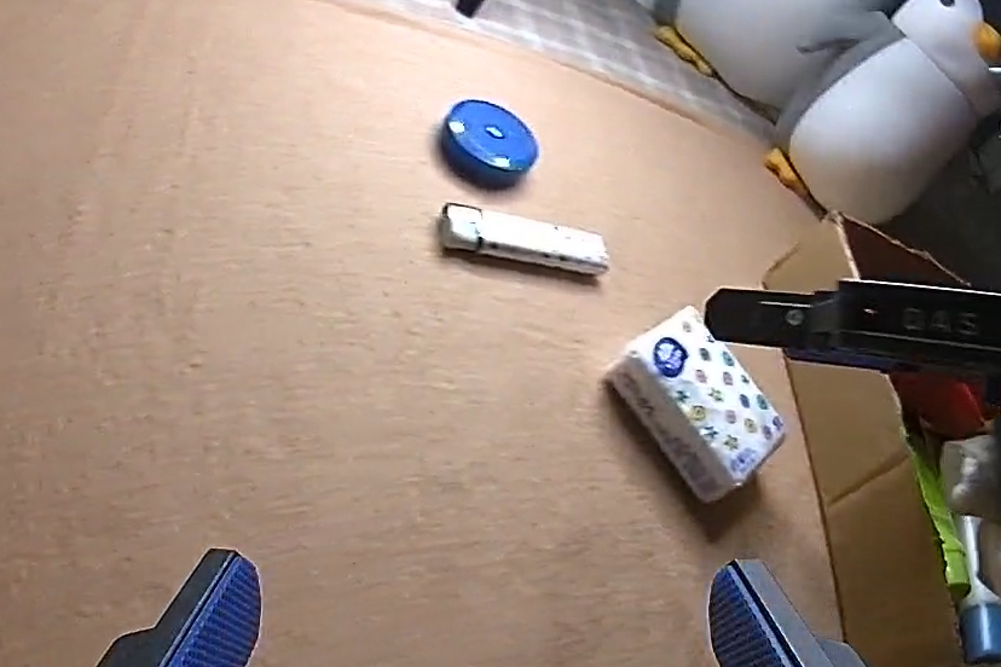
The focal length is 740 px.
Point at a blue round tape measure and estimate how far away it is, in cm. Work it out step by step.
Location: (491, 149)
Endpoints: (444, 123), (531, 166)
Span in pixels = √((531 − 444)² + (166 − 123)²) = 97 px
True span ≈ 4.7 cm
Distance = focal length × true span ÷ span in pixels = 740 × 4.7 ÷ 97 = 35.9 cm
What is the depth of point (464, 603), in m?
0.243
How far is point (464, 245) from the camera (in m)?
0.320
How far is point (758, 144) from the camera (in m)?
0.529
